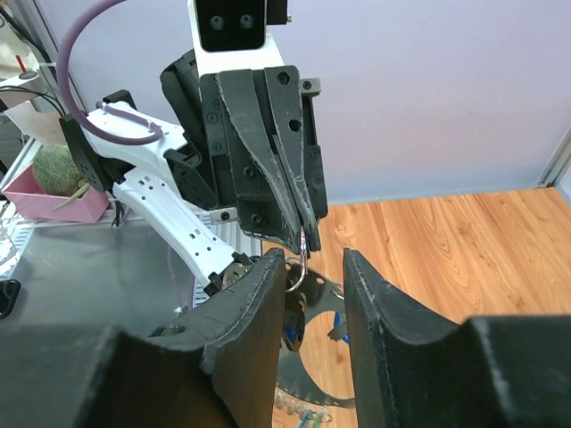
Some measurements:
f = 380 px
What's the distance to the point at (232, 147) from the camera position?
9.4in.

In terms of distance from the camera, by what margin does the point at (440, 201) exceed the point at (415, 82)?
5.6in.

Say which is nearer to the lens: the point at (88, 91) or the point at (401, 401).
The point at (401, 401).

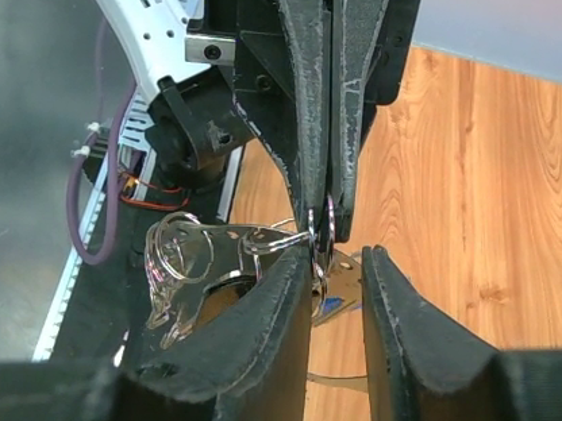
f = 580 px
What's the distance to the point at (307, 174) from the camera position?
5.7in.

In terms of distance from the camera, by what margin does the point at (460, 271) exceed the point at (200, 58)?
15.3in.

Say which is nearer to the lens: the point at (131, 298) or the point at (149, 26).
The point at (149, 26).

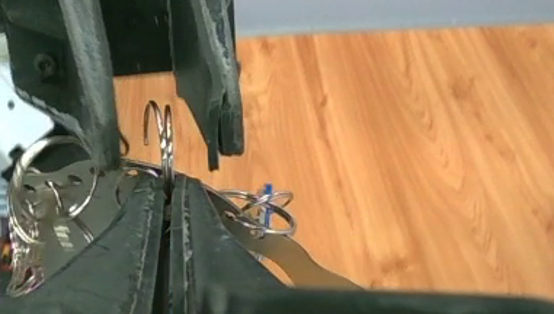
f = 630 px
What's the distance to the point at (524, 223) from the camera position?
27.9in.

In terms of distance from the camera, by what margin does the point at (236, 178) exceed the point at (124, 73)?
19.0in.

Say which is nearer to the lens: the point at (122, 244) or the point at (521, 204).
The point at (122, 244).

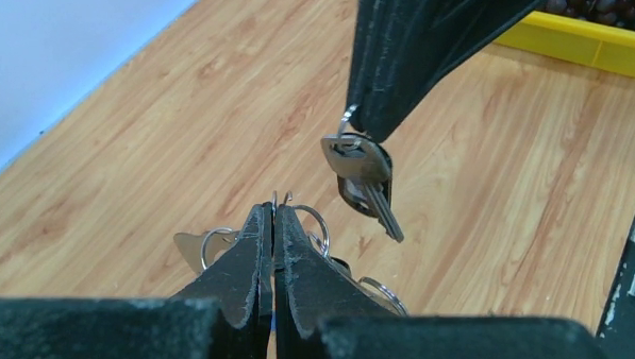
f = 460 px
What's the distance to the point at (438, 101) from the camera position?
22.5in.

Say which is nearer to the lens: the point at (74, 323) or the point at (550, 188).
The point at (74, 323).

